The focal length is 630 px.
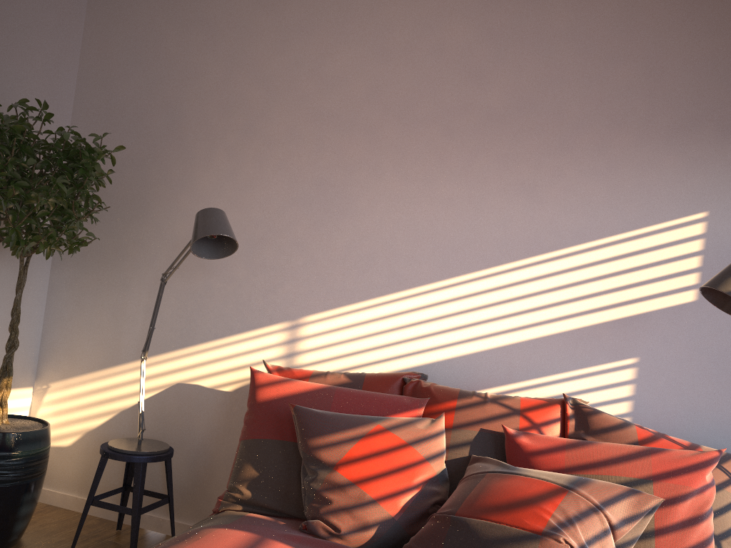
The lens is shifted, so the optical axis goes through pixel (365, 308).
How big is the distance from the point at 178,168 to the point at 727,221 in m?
2.63

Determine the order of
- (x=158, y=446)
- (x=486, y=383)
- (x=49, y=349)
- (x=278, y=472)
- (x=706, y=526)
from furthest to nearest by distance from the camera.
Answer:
(x=49, y=349), (x=158, y=446), (x=486, y=383), (x=278, y=472), (x=706, y=526)

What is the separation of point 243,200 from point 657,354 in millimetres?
2081

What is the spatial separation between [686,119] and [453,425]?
1629 mm

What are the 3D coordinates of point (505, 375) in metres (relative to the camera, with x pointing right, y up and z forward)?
(0.63, -0.30, 2.83)

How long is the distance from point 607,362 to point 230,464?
6.14ft

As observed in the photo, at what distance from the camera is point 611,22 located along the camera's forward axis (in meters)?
2.78

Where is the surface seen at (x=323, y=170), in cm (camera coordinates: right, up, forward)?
(-21, 69, 312)

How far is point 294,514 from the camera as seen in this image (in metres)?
2.22

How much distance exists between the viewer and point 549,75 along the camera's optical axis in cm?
285

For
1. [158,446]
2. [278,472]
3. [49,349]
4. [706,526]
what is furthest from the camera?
[49,349]

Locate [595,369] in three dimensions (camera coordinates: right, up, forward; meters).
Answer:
(0.99, -0.26, 2.73)

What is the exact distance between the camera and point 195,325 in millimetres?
3278

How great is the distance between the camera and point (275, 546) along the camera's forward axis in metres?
1.83

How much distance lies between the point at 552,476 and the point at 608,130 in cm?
159

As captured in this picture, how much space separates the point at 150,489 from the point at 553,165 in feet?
8.43

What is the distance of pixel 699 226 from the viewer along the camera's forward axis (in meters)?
2.64

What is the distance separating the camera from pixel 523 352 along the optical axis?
9.24ft

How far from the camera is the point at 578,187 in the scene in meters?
2.79

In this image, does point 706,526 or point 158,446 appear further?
point 158,446

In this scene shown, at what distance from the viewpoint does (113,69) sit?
138 inches

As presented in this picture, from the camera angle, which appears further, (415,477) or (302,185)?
(302,185)

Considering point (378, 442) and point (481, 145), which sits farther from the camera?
point (481, 145)
